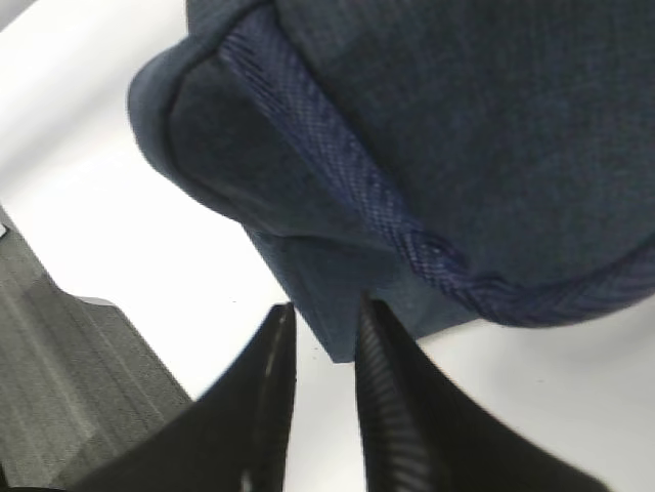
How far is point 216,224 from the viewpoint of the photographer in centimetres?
37.0

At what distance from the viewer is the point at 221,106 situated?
12.7cm

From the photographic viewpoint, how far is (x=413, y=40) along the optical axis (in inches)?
4.73

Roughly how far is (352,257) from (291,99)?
0.298 feet

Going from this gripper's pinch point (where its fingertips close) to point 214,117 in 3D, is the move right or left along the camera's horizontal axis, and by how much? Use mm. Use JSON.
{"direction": "left", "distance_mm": 28}

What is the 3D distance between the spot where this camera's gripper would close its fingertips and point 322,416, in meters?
0.170

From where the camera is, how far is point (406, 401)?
0.253ft

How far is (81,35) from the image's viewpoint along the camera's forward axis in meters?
0.588

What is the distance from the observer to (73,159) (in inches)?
18.51

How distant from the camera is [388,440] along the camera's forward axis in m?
0.081

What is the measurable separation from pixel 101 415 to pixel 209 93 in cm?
135.2

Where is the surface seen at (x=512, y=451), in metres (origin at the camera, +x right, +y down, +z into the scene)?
(0.023, 0.028, 0.064)

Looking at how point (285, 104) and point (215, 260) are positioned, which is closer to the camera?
point (285, 104)

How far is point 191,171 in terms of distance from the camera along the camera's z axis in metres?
0.144

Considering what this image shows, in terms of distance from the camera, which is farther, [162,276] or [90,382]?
[90,382]

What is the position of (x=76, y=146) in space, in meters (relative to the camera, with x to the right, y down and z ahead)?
(-0.240, -0.077, 0.480)

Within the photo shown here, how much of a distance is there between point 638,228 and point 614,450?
99 mm

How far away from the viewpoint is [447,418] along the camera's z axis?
0.073m

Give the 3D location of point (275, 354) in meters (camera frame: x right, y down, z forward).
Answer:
(-0.010, 0.023, 0.091)

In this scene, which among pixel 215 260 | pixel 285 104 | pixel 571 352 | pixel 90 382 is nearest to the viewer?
pixel 285 104

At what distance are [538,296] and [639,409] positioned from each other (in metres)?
0.167

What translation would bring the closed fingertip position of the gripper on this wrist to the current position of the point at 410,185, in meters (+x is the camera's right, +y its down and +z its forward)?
(0.026, -0.038, 0.031)

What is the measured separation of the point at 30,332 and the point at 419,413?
1697 millimetres

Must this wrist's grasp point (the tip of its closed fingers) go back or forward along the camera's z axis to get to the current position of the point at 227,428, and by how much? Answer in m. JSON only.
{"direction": "back", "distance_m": 0.052}

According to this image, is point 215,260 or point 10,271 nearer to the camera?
point 215,260

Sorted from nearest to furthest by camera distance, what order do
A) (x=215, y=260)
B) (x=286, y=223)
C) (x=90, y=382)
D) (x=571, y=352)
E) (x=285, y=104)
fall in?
(x=285, y=104), (x=286, y=223), (x=571, y=352), (x=215, y=260), (x=90, y=382)

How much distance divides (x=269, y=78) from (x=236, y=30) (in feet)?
0.048
